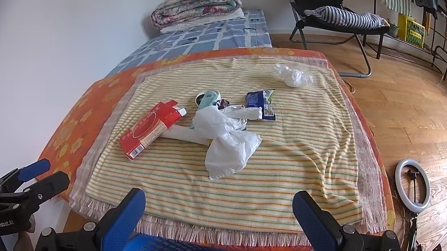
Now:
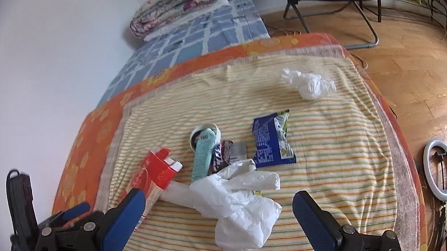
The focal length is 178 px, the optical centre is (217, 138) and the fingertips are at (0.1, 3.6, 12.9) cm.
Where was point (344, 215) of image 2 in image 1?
[311, 159]
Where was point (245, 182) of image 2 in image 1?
[237, 111]
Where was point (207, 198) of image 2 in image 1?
[208, 118]
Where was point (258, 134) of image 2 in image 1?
[249, 98]
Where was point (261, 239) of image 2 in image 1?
[243, 156]
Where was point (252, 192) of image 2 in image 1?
[241, 121]
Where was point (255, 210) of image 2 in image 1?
[242, 136]
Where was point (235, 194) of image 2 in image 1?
[229, 118]
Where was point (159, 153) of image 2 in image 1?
[168, 103]
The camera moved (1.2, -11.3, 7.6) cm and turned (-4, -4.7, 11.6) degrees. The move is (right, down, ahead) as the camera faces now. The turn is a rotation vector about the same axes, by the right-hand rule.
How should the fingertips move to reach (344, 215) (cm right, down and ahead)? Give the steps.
In image 1: (311, 159)
Lens distortion: too large to triangulate
Depth by eye ~ 16.5 cm
Right of the camera ~ 15.8 cm
Down from the camera ~ 9.7 cm
From the fingertips = (right, down, depth) - fingertips = (15.8, 9.7, 16.5) - (0.1, 3.6, 12.9) = (15.7, 6.1, 3.6) cm
Would the fingertips close on that exact spot? no
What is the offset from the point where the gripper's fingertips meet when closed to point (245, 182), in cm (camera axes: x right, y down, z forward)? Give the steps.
In image 1: (237, 111)
Lens distortion: small
Without the rotation = (237, 111) rotated by (4, 4.7, -11.6) degrees = (245, 93)
Disparity in y = 93 - 182 = -89 px
Pixels from centre = 93 - 138 = -45 px
Depth = (focal length * move down - pixels from centre * move ahead) / disparity = (178 * (-11.3) - (-45) * 7.6) / (-89) = (-2011.4 - (-342)) / (-89) = -1669.4 / (-89) = 18.8 cm
Right of the camera ~ 3.0 cm
Down from the camera ~ 4.8 cm
From the fingertips = (right, down, depth) - fingertips = (3.0, 4.8, 18.8) - (0.1, 3.6, 12.9) = (2.9, 1.2, 5.9) cm
Would the fingertips close on that exact spot? no
